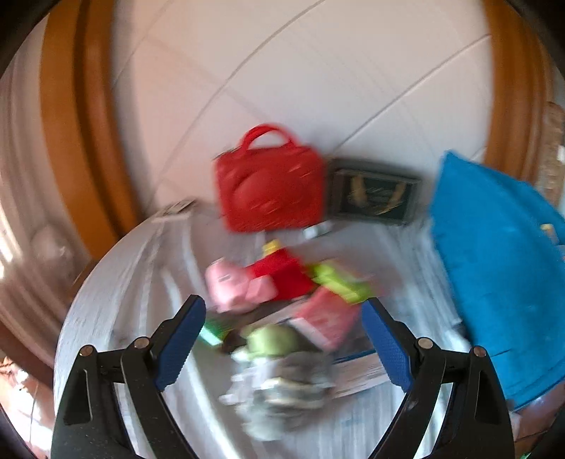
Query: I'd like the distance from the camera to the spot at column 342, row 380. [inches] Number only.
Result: 11.7
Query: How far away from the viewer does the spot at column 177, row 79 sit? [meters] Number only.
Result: 0.514
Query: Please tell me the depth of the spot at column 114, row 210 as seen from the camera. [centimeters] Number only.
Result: 68.3
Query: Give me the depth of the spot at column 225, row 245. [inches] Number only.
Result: 24.0
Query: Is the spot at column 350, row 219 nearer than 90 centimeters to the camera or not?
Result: Yes
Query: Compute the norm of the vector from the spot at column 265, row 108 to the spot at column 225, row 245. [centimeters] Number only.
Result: 44.1
